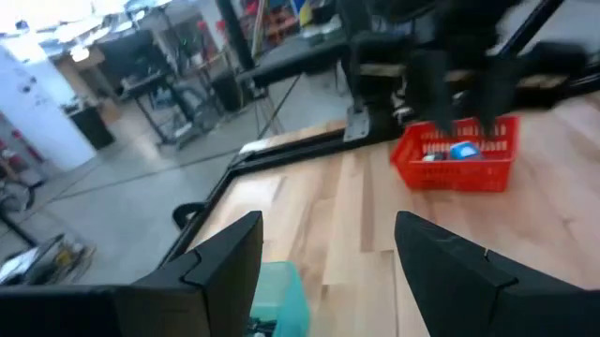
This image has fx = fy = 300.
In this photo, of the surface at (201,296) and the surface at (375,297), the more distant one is the surface at (375,297).
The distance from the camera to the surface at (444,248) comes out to 75mm.
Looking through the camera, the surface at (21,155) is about 3487mm away.
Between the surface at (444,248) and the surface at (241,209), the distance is 555mm.
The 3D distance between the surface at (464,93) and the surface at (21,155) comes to 4692mm.
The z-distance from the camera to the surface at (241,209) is 605mm.
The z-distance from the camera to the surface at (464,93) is 279mm.
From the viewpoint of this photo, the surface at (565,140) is 450mm away.
